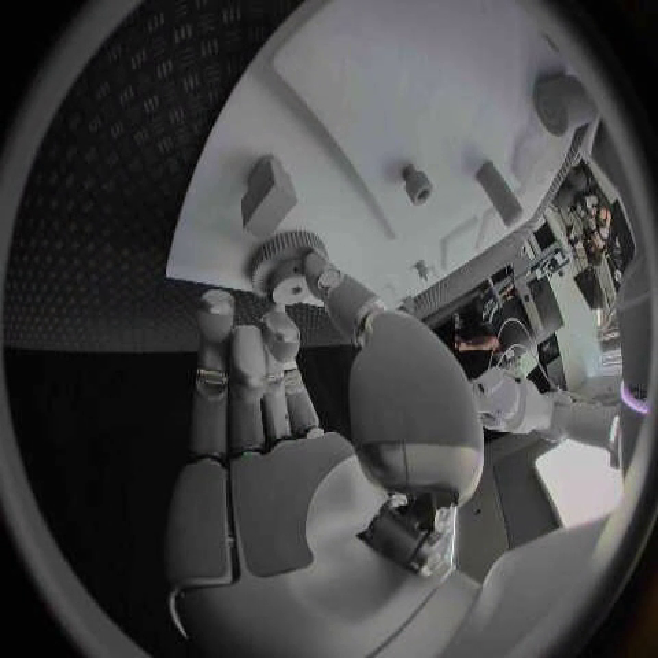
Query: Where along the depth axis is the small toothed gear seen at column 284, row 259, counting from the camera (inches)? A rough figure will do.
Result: Somewhere near 5 in.
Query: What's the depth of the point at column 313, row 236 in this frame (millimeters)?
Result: The camera is 125 mm from the point at column 313, row 236.
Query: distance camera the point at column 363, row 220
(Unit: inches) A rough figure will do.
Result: Looks like 5 in.
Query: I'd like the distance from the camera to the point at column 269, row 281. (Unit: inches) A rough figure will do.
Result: Approximately 5 in.
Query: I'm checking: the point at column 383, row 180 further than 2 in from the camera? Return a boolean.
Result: true
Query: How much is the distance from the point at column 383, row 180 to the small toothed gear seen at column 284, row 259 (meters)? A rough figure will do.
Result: That's roughly 0.08 m.
